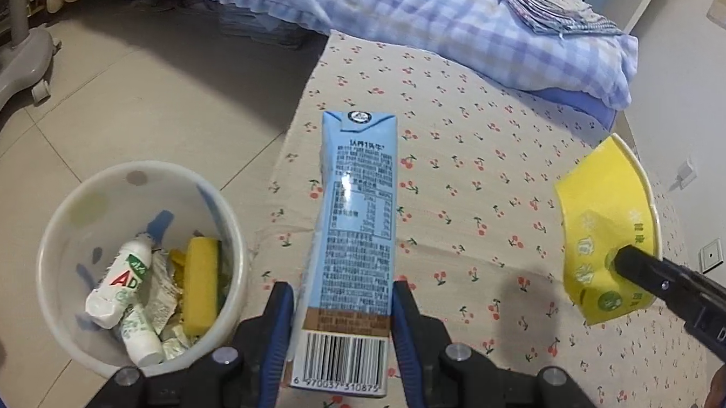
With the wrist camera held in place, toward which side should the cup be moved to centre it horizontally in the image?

left

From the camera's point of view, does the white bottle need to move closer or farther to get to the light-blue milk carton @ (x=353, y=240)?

closer

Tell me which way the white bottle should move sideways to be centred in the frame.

right

